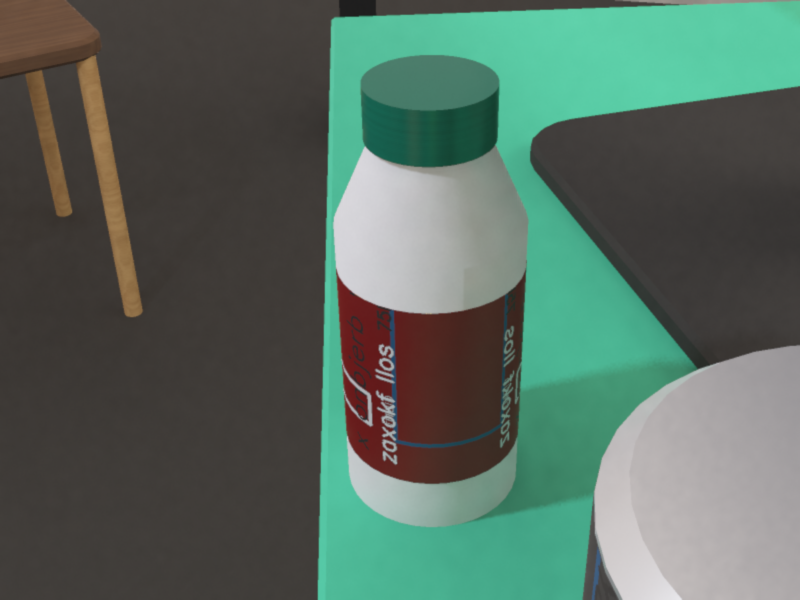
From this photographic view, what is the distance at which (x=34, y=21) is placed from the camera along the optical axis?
61.85 inches

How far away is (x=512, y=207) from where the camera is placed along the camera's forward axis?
248mm

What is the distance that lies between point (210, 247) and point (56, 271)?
0.858 feet

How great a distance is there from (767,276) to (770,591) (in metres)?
0.25

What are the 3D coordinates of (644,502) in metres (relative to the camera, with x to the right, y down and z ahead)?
(0.030, 0.025, 0.135)

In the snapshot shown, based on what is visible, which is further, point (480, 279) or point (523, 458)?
point (523, 458)

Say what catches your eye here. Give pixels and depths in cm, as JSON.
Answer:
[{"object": "bottle", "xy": [431, 295], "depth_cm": 24.3}]

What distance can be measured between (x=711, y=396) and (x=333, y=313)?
221 millimetres

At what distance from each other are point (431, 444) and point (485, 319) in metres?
0.04

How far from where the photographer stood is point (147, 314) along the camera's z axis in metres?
1.77

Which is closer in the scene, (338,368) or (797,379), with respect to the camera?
(797,379)

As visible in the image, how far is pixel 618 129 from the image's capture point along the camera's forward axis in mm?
449

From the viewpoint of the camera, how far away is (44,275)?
1873mm

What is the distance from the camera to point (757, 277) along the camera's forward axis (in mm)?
357

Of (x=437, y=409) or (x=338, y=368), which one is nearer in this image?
(x=437, y=409)

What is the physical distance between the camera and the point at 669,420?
14.7 cm

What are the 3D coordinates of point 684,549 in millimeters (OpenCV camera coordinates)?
(33, 29, 128)

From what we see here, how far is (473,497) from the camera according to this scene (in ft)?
0.92
